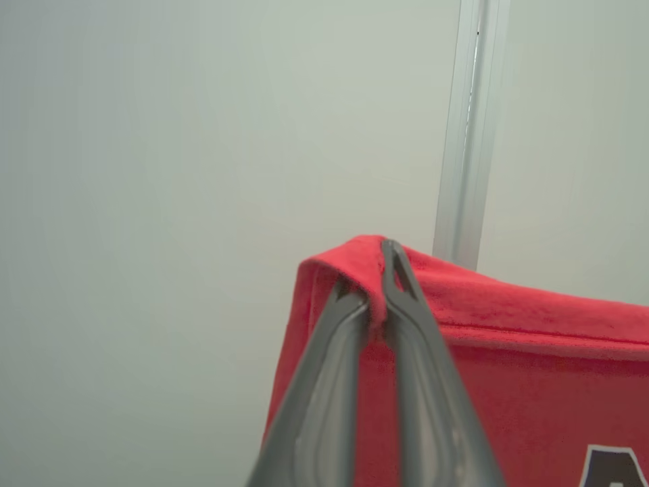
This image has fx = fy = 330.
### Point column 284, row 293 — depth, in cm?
42.4 centimeters.

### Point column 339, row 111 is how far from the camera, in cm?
40.8 centimeters.

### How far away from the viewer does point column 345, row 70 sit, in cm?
40.2 centimeters.

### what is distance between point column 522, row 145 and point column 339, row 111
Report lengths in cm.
26.0 centimeters.

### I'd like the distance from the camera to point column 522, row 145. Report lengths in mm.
423 millimeters.

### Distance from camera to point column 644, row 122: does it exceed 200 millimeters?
Yep.

